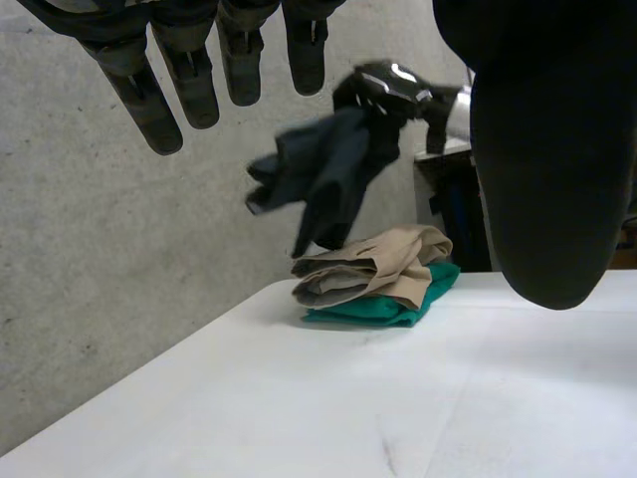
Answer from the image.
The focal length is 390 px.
Prompt: What depth would a depth sensor at the camera report for pixel (404, 387)? In millimeters, please.
Response: 431

Prompt: Estimate the distance that separates the folded beige garment at (367, 265) and pixel (542, 358). In millimeters, please.
Response: 237

Prompt: Looking at this photo, what's the depth of pixel (167, 339)? In millimeters, please.
Response: 733

Prompt: Please give distance of pixel (167, 339) from pixel (404, 387). In millimeters, please.
Response: 486

Prompt: How far does the folded beige garment at (367, 265) lie from the point of view of this shot? In millimeters, please.
Response: 551

Prompt: What's the range from the camera to pixel (542, 358)? In millimeters, please.
Response: 415

Prompt: what is distance between pixel (552, 391) and pixel (317, 443)
In millimeters, please.
Response: 231

